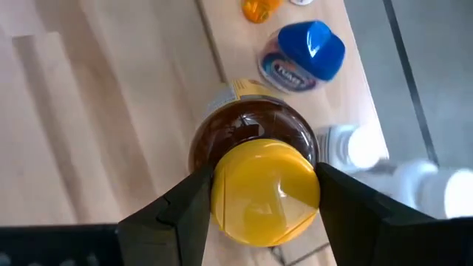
What's the grasp width for the yellow cap? Answer: 0.042 meters
Straight-line distance, the yellow cap at <264, 188> to the white bottle at <349, 150>? Answer: 0.165 meters
